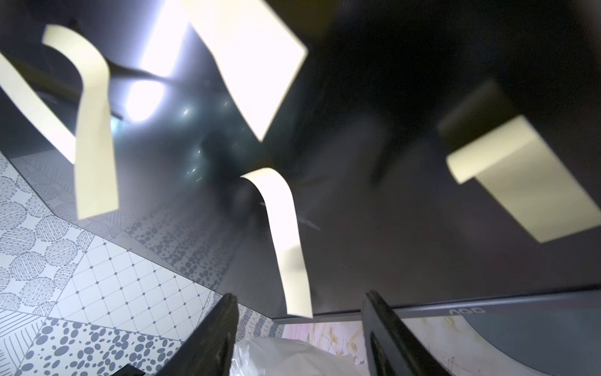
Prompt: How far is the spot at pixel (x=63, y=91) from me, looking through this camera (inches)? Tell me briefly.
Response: It's roughly 4.2 inches from the lens.

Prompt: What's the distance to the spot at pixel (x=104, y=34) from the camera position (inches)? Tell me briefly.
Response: The depth is 3.1 inches.

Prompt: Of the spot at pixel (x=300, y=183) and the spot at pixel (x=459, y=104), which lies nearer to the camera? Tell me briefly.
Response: The spot at pixel (x=459, y=104), by the look of it.

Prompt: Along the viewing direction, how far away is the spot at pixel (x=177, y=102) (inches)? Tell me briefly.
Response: Roughly 3.6 inches.

